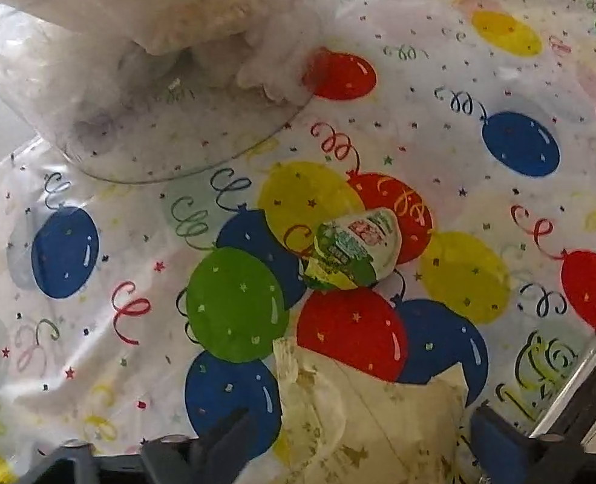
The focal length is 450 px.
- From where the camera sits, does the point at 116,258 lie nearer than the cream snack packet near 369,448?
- Nope
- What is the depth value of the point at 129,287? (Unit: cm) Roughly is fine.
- It's 20 cm away.
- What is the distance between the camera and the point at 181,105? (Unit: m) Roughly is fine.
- About 0.24 m.
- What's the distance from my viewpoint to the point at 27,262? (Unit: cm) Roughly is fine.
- It's 22 cm away.
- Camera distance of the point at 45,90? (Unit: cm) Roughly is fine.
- Close to 20 cm.
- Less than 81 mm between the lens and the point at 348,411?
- Nope
